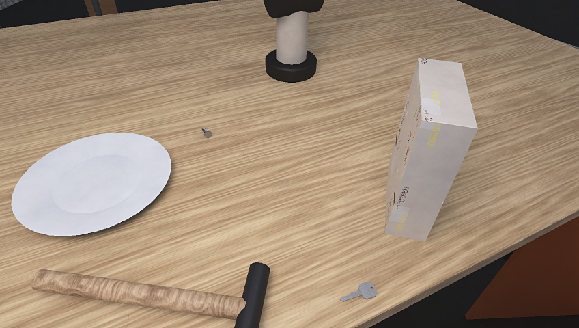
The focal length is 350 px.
| the hammer at pixel (x=164, y=295) → the key at pixel (x=362, y=292) length | 23.6 centimeters |
| pixel (x=139, y=167) → the plate at pixel (x=91, y=184) length | 7.6 centimeters |
| pixel (x=438, y=303) → the box at pixel (x=428, y=147) length | 96.7 centimeters |
| pixel (x=455, y=70) → pixel (x=115, y=171) length | 54.0 centimeters |
| pixel (x=140, y=140) → pixel (x=31, y=212) length | 19.8 centimeters |
